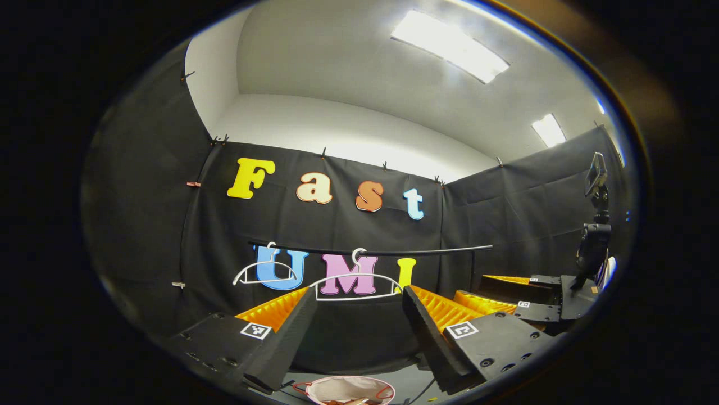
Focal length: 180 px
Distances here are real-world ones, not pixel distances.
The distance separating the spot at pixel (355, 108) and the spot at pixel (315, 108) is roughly 59 centimeters.
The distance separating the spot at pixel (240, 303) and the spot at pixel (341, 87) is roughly 284 centimeters.
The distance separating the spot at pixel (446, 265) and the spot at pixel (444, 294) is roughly 26 centimeters.
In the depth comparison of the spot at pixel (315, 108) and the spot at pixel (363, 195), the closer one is the spot at pixel (363, 195).
